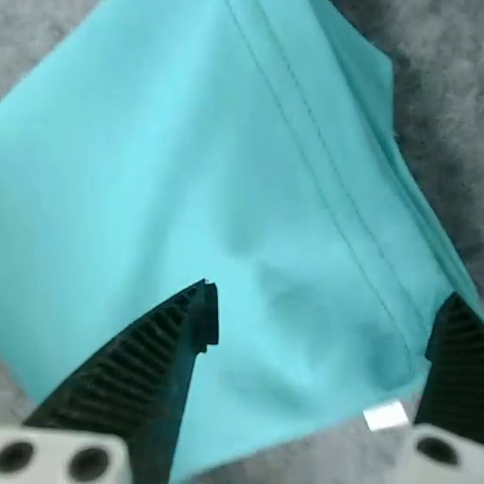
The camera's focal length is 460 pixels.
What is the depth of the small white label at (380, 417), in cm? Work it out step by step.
Actual size ≈ 1.5 cm
Edges: (366, 422), (406, 411)
Apparent size = √((406 - 366)² + (422 - 411)²) = 41 px
Distance from the camera = focal length × actual size / apparent size = 460 × 1.5 / 41 = 16.8 cm
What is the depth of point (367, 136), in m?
0.130
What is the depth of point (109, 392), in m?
0.089
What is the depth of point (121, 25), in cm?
14.2
